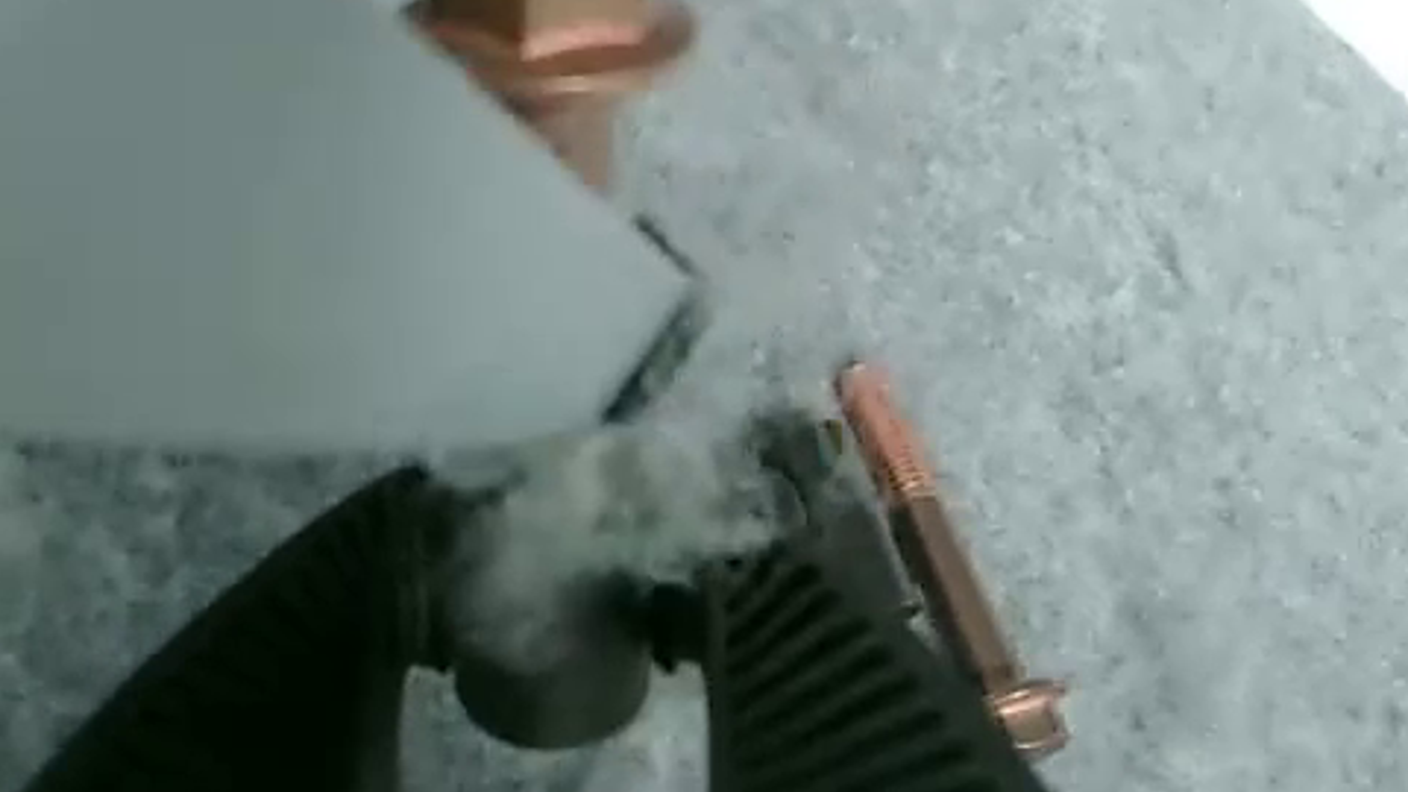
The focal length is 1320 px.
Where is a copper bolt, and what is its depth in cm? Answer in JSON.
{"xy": [931, 547], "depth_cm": 22.8}
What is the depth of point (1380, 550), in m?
0.288
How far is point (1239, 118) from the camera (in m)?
0.375
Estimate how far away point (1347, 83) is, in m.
0.415
